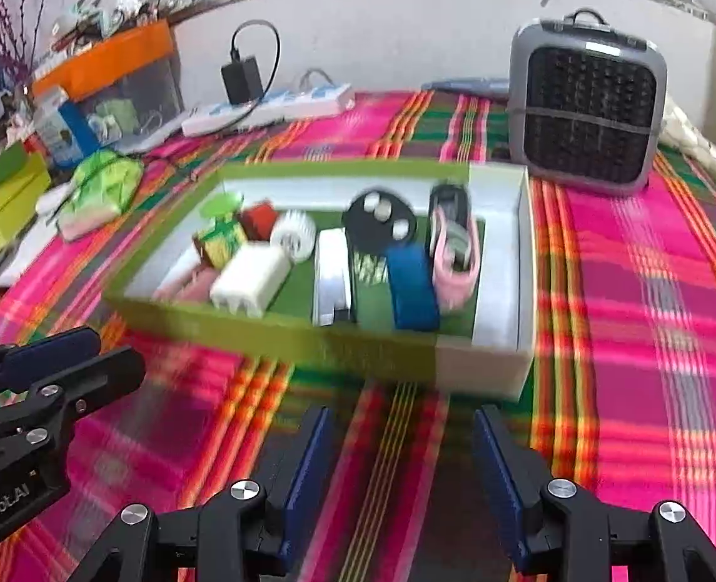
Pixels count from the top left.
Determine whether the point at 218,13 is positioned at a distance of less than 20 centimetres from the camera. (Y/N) N
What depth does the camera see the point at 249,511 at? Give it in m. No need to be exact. Roughly 0.07 metres.
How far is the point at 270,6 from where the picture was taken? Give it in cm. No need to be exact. I'd estimate 53 centimetres.
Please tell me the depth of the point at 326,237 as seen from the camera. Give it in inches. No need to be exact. Roughly 9 inches.
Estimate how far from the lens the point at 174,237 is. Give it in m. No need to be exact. Around 0.26 metres.
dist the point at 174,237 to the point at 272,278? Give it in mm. Roughly 107 millimetres.
